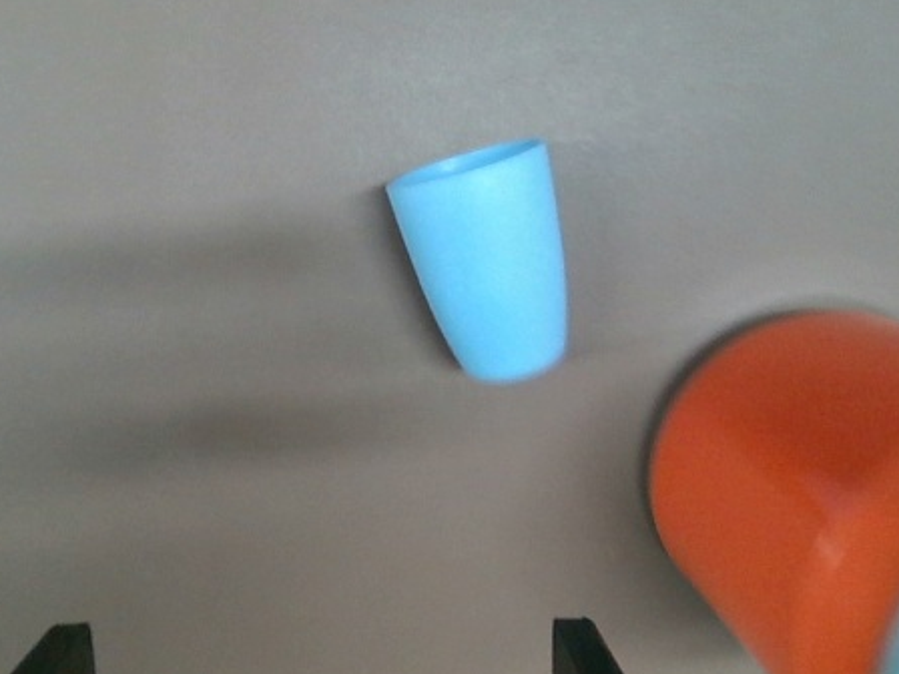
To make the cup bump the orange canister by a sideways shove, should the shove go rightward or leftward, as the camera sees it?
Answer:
rightward
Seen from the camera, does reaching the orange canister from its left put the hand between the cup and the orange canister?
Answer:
yes
